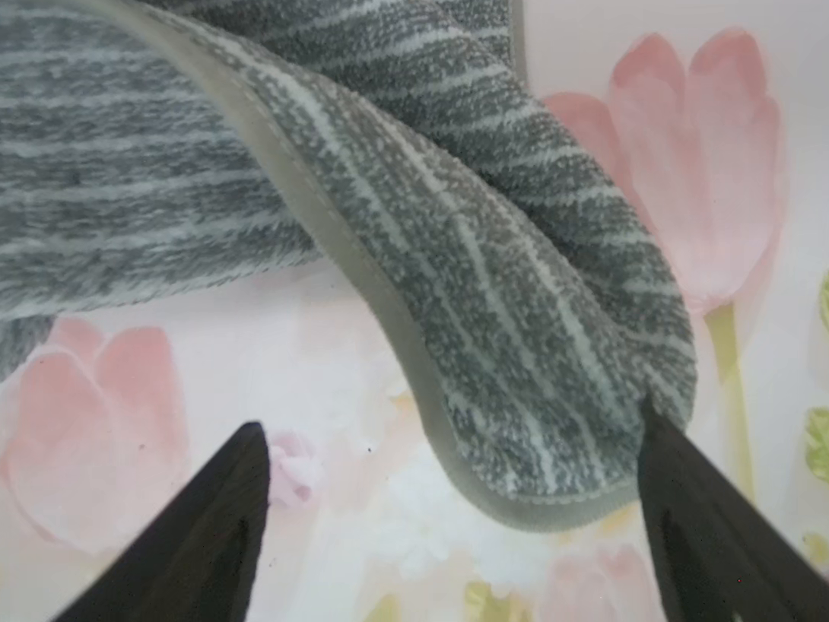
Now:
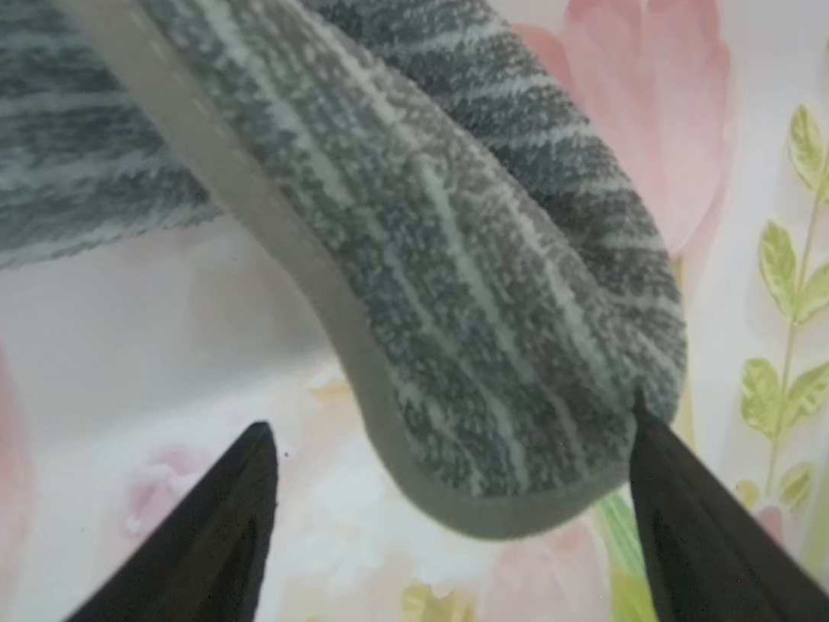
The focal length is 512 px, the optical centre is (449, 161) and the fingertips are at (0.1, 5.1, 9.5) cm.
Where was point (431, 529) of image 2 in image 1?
[490, 532]
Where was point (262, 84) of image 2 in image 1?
[348, 167]
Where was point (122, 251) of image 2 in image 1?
[253, 282]
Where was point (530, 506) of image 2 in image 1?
[556, 506]
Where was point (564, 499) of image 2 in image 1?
[585, 503]
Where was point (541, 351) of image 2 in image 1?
[556, 371]
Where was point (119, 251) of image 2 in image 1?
[251, 282]
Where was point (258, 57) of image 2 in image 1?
[346, 148]
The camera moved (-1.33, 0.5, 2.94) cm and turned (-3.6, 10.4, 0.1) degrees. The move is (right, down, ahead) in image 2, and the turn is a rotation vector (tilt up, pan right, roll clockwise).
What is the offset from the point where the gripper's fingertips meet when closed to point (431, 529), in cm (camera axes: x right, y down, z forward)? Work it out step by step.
Same point in image 1: (490, 532)
Lens distortion: small
Corrected for the turn = (490, 532) rotated by (3.6, -10.4, -0.1) degrees = (398, 486)
Disparity in y = 486 - 529 = -43 px
Pixels from centre = 486 - 161 = 325 px
Depth = (focal length * move down - pixels from centre * move ahead) / disparity = (512 * 0.5 - 325 * 2.94) / (-43) = (256 - 955.5) / (-43) = -699.5 / (-43) = 16.3 cm
Right of the camera ~ -0.6 cm
Down from the camera ~ 11.0 cm
From the fingertips = (right, down, depth) - fingertips = (-0.6, 11.0, 16.3) - (0.1, 5.1, 9.5) = (-0.7, 5.9, 6.8) cm
If I closed now, would that point be between the fingertips? no
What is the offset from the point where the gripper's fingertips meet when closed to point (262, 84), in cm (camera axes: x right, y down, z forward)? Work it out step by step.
Same point in image 1: (348, 167)
Lens distortion: small, but non-square pixels can throw off triangulation
Depth ~ 8.6 cm
Right of the camera = (x - centre x) * depth / focal length = (262 - 449) * 8.6 / 512 = -3.1 cm
Down from the camera = (y - centre y) * depth / focal length = (84 - 161) * 8.6 / 512 = -1.3 cm
From the fingertips = (right, down, depth) - fingertips = (-3.1, -1.3, 8.6) - (0.1, 5.1, 9.5) = (-3.2, -6.4, -0.9) cm
If I closed now, would that point be between the fingertips? no
